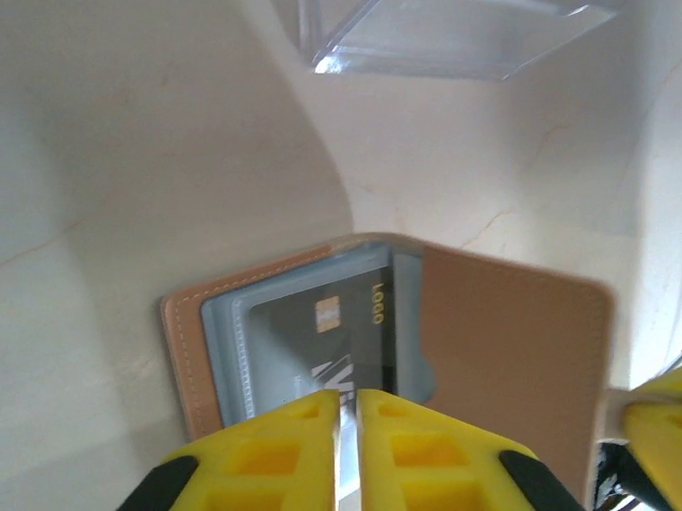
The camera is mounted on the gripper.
### depth from camera for the point at [475, 460]
Use inches.
2.5 inches

### Find out if the point at [321, 398] is farther than 6 inches from the camera
no

### How far is the point at [528, 313] from where the picture was taken, in inches?
4.7 inches

